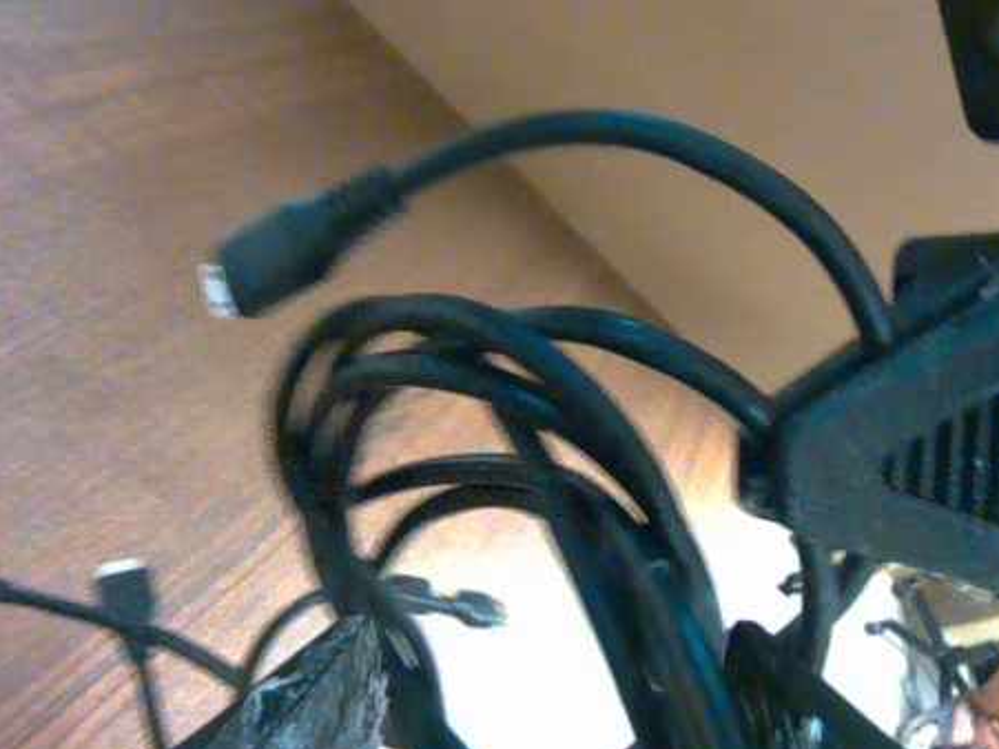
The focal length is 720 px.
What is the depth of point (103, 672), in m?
0.34
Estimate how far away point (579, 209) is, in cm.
85.9
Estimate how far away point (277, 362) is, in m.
0.50
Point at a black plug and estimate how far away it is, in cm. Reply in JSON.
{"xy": [280, 255], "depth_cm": 11.6}
